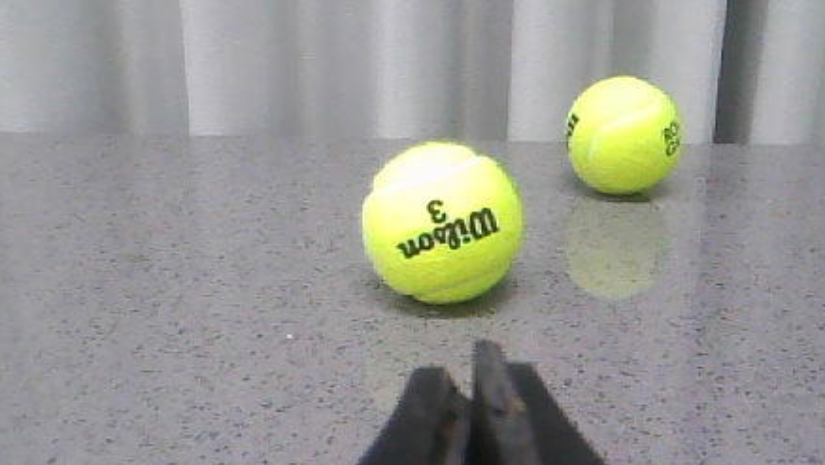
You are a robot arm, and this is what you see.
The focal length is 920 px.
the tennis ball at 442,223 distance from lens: 365 mm.
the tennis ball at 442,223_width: 64 mm.
